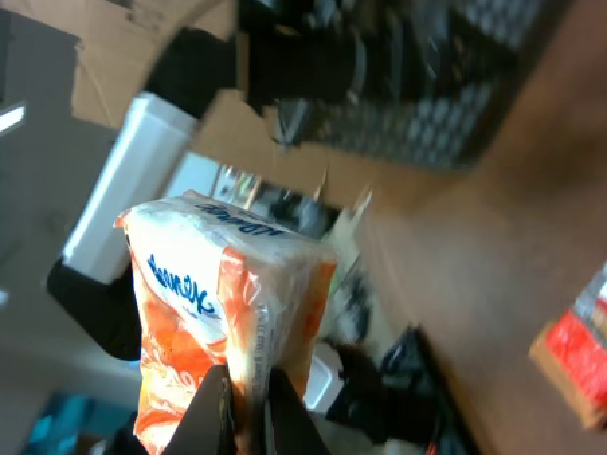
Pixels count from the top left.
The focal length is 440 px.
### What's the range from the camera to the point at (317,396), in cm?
~48.2 cm

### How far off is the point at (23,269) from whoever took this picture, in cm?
~391.7 cm

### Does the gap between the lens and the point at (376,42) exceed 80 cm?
no

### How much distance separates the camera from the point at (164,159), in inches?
~14.1 in

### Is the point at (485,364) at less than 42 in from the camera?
yes

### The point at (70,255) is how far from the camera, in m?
~0.374 m

